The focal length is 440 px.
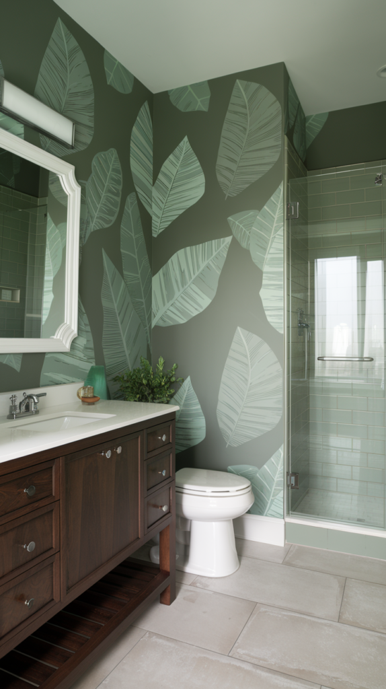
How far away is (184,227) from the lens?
9.71 feet

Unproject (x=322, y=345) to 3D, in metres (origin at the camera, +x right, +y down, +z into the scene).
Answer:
(0.82, 0.01, 2.82)

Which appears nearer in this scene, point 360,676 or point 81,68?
point 360,676

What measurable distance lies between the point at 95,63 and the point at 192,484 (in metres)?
2.34

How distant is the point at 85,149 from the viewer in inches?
93.0

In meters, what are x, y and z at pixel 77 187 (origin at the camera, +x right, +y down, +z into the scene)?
(-0.58, -0.79, 2.25)

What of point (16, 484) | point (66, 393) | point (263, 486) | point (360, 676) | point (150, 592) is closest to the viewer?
point (16, 484)

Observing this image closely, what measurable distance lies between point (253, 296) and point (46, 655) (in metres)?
2.03

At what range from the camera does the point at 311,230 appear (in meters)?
2.85

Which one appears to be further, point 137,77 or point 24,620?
point 137,77

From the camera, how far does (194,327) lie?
2.92 meters

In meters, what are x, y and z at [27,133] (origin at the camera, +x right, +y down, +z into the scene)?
(-0.72, -0.92, 1.95)

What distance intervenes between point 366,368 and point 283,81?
1.80m

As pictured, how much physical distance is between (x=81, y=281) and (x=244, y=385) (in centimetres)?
116

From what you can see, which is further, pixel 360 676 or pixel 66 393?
pixel 66 393

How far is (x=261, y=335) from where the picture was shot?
8.92ft

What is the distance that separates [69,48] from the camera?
88.4 inches

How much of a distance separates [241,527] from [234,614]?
32.2 inches

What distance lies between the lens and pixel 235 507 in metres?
2.22

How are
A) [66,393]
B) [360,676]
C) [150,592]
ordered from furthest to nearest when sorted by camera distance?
[66,393] > [150,592] > [360,676]

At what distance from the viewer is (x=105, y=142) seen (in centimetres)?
254

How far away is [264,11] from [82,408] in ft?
7.20

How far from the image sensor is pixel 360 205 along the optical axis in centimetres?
270
